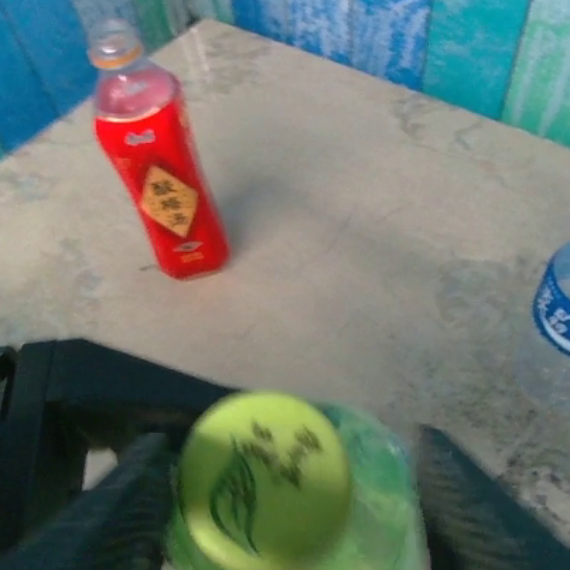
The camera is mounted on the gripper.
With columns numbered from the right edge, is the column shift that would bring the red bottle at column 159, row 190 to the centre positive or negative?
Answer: negative
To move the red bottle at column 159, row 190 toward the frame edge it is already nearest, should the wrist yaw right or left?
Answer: right
